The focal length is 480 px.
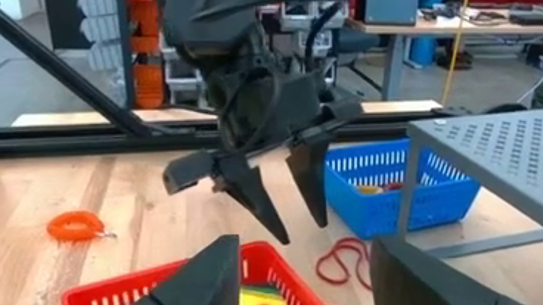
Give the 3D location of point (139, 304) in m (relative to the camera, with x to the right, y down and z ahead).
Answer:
(-0.020, 0.023, 0.069)

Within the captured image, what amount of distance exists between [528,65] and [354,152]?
14.010 feet

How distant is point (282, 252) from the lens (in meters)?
0.454

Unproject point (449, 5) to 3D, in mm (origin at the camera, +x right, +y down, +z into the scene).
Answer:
(942, -783, 2593)

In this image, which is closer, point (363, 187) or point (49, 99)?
point (363, 187)

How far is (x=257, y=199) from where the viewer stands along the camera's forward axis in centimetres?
39.1

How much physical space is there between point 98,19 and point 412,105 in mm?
2153

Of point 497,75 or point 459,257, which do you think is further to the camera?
point 497,75

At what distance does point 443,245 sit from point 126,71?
2.368 m

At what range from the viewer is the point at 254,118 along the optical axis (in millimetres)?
375

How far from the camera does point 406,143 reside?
56.8cm

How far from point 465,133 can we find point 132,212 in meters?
0.342

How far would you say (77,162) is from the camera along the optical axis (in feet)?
2.049

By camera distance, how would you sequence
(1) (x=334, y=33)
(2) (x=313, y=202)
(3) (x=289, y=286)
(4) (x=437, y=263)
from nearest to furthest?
(4) (x=437, y=263), (3) (x=289, y=286), (2) (x=313, y=202), (1) (x=334, y=33)

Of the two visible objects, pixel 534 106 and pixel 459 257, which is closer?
pixel 459 257

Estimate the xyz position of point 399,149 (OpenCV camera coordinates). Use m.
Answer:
(0.149, -0.003, 0.568)

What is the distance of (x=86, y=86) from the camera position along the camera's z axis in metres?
0.622

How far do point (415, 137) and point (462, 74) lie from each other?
387.4cm

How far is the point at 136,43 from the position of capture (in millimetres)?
2615

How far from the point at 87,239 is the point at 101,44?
2360mm

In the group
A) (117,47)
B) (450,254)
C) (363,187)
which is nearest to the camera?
(450,254)

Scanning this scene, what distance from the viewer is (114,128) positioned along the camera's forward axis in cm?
67.8

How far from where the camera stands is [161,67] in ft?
8.214
